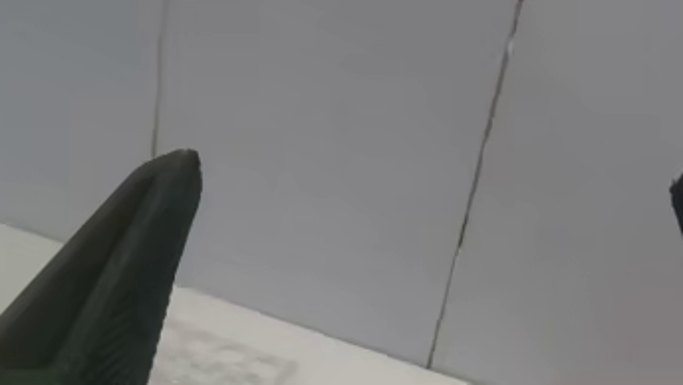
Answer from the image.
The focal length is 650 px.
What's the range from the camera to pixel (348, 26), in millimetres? 697
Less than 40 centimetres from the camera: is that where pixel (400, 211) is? no
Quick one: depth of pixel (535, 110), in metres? 0.648
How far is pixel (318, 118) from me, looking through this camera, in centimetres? 73.8
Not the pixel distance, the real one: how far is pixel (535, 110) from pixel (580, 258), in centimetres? 16.6
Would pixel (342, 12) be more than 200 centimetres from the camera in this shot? no
